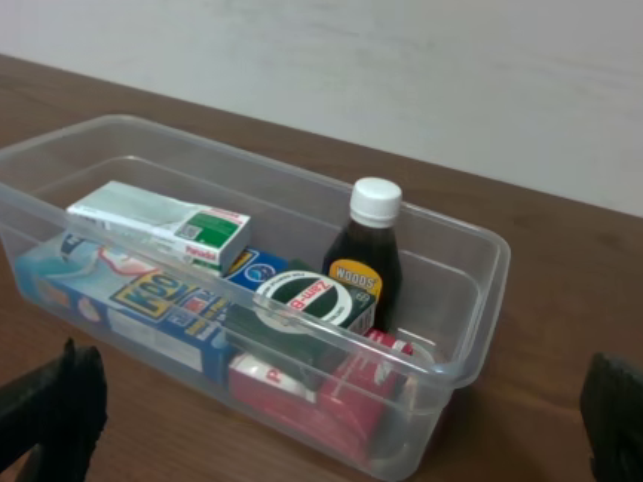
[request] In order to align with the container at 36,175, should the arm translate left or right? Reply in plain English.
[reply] To reach the container at 36,175, the hand has to go left.
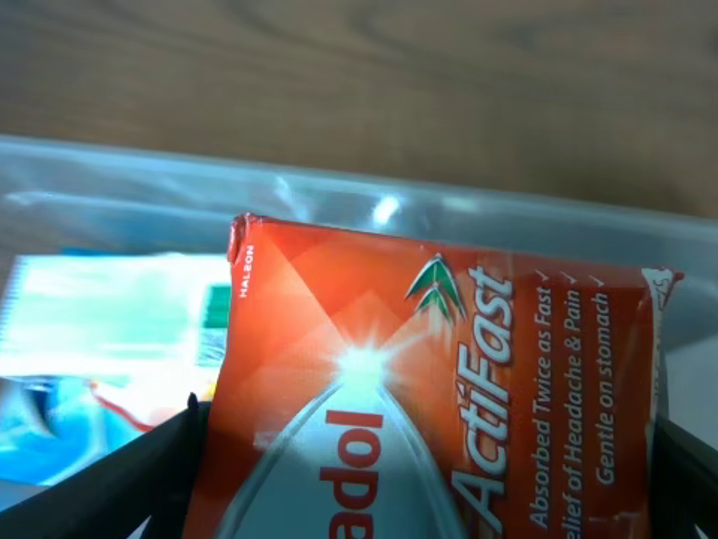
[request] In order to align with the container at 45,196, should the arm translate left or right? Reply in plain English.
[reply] To reach the container at 45,196, the hand has to go left.
